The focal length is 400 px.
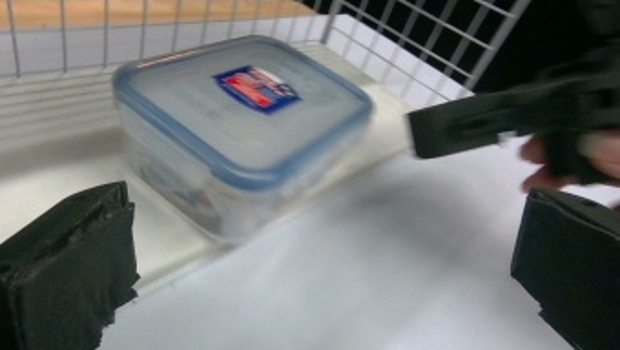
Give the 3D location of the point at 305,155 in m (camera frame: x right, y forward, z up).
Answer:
(-0.002, 0.173, 0.008)

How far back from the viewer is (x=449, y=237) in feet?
0.884

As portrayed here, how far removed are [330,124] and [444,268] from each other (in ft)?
0.390

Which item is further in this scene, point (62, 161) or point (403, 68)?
point (403, 68)

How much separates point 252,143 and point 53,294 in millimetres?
113

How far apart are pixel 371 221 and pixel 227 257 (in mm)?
100

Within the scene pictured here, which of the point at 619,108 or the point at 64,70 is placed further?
the point at 64,70

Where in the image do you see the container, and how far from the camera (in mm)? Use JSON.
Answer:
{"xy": [241, 132], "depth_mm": 171}

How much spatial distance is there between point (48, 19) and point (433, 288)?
34.6cm

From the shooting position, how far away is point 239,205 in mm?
162

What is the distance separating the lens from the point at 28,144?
0.188 metres

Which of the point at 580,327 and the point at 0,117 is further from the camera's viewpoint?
the point at 0,117

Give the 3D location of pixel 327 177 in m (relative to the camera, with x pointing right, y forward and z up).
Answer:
(0.011, 0.255, -0.002)

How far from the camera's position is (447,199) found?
0.997ft

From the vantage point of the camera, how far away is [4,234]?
5.93 inches

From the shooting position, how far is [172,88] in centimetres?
17.8

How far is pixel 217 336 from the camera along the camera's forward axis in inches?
6.49

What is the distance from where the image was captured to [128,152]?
0.190 m
